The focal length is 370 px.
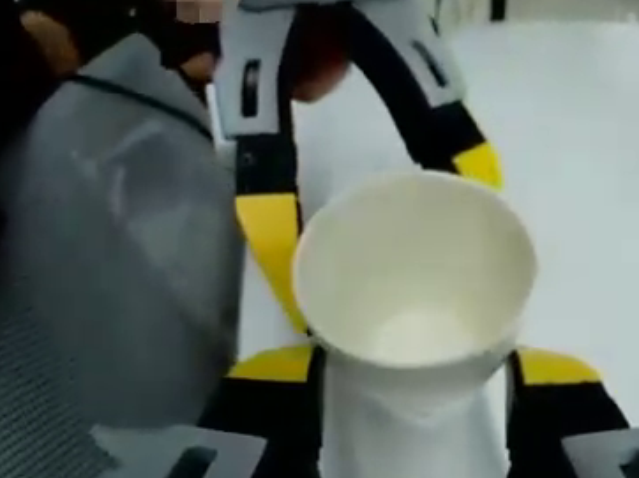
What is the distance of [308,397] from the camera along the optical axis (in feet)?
0.29

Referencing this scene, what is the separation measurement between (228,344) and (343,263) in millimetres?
163

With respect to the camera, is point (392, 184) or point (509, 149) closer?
point (392, 184)

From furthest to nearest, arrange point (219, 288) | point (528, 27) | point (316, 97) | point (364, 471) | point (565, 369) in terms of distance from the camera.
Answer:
point (528, 27)
point (219, 288)
point (316, 97)
point (364, 471)
point (565, 369)

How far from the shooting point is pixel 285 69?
0.14m

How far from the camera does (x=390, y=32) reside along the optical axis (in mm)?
137

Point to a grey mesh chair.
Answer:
(75, 284)

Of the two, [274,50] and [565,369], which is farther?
[274,50]

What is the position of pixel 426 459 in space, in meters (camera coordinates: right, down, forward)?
(0.045, 0.113, 0.160)

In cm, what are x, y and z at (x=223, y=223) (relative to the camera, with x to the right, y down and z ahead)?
(-7.8, -1.1, 29.8)

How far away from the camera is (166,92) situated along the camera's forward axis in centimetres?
27.5

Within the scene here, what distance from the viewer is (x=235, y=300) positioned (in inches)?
10.80

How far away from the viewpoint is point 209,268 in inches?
10.69

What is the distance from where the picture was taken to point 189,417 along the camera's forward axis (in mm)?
210

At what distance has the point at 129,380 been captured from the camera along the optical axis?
194 millimetres

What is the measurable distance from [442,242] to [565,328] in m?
0.12

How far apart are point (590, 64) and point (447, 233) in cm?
45.2

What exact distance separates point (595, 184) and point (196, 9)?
0.31 metres
